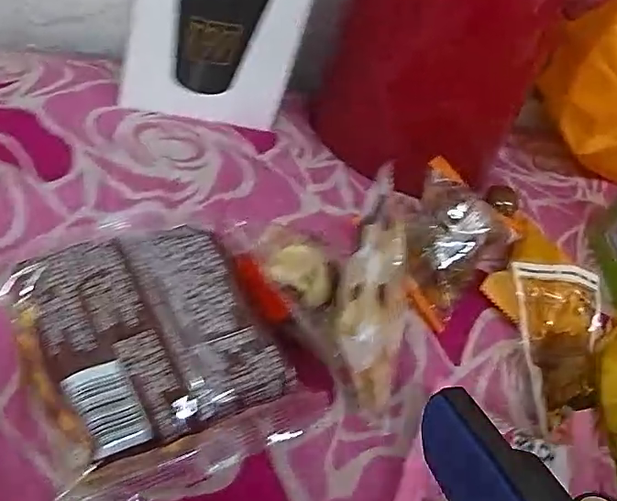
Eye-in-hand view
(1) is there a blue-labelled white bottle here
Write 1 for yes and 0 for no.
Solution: 0
(2) distance from camera to the surface at 489,482? Tell me briefly.
Solution: Its depth is about 86 millimetres.
(3) Report the depth value at the surface at 481,145. Tell me briefly.
Solution: 355 millimetres, roughly.
